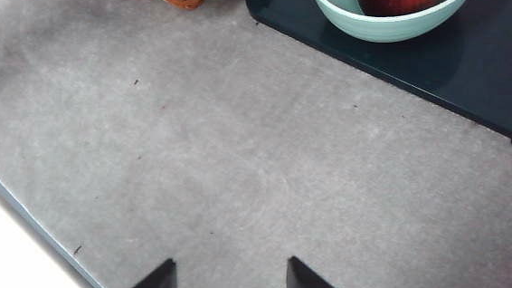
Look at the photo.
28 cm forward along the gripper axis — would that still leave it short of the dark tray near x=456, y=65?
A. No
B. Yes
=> A. No
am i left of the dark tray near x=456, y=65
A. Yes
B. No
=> A. Yes
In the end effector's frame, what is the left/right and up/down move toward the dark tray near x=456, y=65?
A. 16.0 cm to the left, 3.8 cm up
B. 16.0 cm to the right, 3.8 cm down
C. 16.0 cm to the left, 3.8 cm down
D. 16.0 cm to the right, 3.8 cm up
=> D. 16.0 cm to the right, 3.8 cm up
